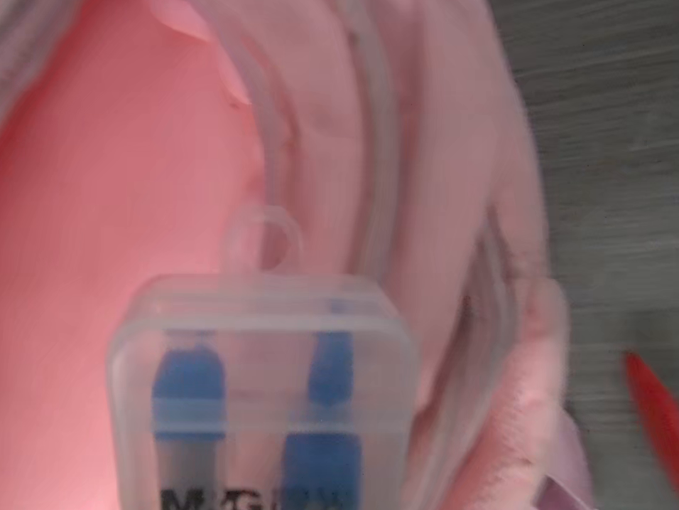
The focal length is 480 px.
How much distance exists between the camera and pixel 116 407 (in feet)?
0.193

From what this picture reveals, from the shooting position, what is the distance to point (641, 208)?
20.3 centimetres

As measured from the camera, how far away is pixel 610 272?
20.4 centimetres

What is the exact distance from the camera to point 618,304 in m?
0.204

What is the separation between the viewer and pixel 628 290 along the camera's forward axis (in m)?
0.203

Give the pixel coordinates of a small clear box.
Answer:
(261, 417)

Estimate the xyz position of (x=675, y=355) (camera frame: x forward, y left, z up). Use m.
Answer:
(0.200, -0.125, -0.037)

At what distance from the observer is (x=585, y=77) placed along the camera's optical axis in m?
0.207

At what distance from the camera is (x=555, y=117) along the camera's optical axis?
0.683ft

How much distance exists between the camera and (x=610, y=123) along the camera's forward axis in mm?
206

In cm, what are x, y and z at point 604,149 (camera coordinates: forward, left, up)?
(20.6, -10.0, 3.7)
